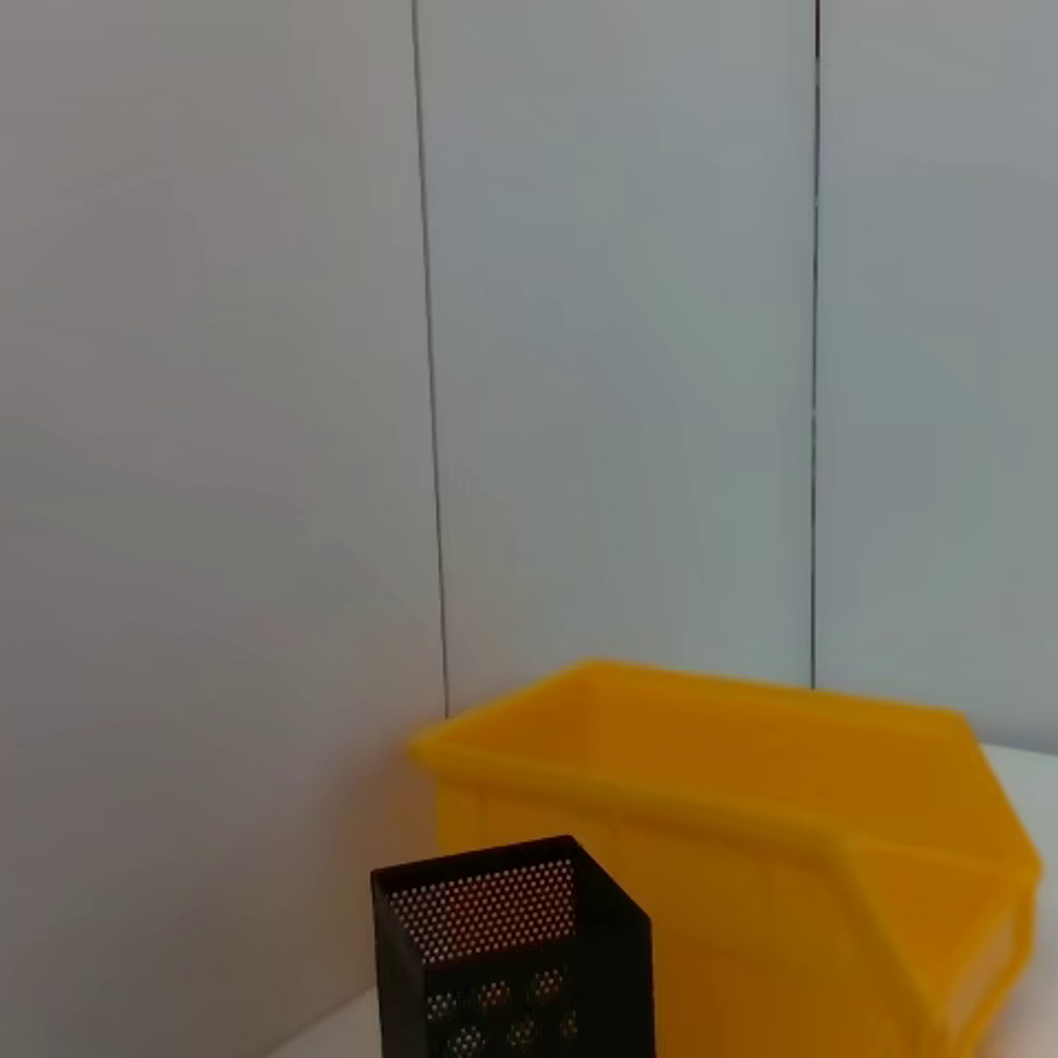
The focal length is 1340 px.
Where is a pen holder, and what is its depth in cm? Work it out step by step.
Pixel: (514, 951)
Edge pixels: (375, 946), (651, 946)
Apparent size = 651 - 375 = 276 px
True size ≈ 8.7 cm
Depth = focal length * true size / apparent size = 1340 * 8.7 / 276 = 42.2 cm
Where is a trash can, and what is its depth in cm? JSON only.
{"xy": [752, 849], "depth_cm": 46.7}
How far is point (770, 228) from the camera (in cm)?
86.7
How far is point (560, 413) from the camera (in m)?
0.682
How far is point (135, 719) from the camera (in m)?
0.469
